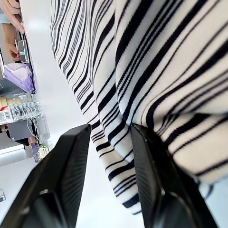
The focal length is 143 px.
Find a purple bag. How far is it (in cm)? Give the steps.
Pixel: (19, 76)
Edges: (18, 63), (19, 87)
Size in the image = √((19 - 18)² + (87 - 63)²) = 24 px
True size ≈ 9.8 cm
Distance from the camera = focal length × true size / size in the image = 143 × 9.8 / 24 = 58.4 cm
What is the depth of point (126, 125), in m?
0.10
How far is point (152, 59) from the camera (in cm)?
6.9
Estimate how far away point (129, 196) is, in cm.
10.3
